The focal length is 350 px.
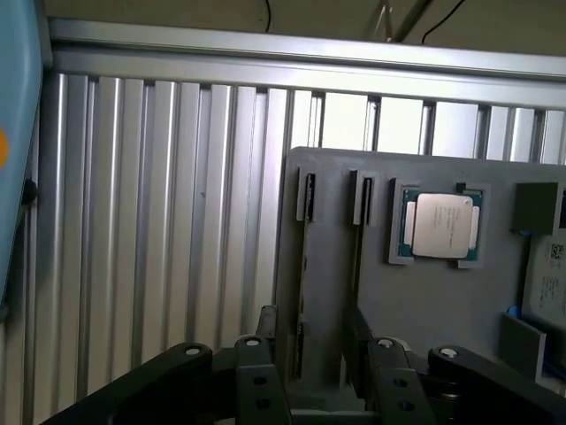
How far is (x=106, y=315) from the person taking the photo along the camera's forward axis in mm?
258

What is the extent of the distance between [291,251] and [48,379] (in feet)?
0.681

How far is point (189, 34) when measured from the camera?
24.5 centimetres

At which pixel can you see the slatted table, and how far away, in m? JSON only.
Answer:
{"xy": [160, 222], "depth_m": 0.255}

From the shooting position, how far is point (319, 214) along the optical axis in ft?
0.804

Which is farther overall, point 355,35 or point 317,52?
point 355,35

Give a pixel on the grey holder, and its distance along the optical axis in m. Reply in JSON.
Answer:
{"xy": [424, 302], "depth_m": 0.247}

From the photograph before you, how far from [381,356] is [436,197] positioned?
15.9cm

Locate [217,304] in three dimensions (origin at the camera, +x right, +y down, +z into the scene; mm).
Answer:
(-48, 65, 258)

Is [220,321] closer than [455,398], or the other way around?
[455,398]

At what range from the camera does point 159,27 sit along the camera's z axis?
0.244 metres

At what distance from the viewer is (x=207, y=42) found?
245 millimetres

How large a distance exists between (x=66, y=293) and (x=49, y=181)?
0.083 meters

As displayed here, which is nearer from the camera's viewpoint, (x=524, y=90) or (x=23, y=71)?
(x=23, y=71)

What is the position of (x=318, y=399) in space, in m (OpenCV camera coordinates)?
(0.027, 0.133, 0.251)

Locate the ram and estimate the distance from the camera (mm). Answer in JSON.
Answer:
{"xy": [302, 266], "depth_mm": 242}

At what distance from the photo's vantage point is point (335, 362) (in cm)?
25.0

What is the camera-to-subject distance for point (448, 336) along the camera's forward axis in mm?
249

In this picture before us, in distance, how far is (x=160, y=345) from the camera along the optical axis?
0.846 ft

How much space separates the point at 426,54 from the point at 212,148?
0.548 feet
